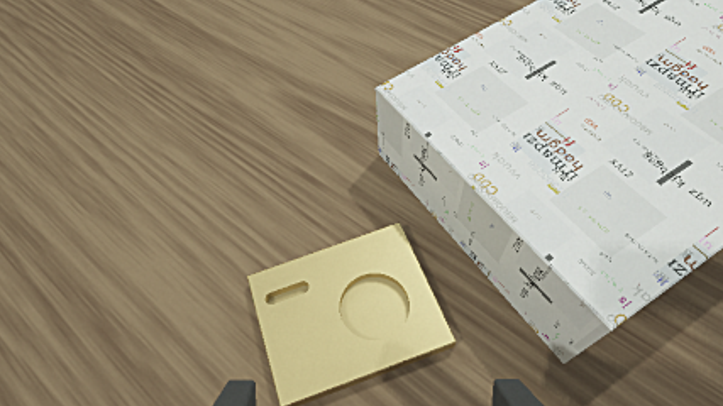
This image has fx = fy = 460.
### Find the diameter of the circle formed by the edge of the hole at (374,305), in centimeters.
About 3.3 centimeters.

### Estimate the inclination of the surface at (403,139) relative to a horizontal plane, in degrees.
About 90 deg.

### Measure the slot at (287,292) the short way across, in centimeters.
About 0.6 centimeters.

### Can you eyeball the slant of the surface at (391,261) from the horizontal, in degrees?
About 0 deg.

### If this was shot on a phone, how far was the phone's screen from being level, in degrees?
About 32 deg.

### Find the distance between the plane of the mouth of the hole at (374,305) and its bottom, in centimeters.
About 0.5 centimeters.

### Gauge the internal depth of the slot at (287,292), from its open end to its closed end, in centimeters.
About 0.6 centimeters.

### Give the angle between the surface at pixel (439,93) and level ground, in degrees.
About 0 deg.

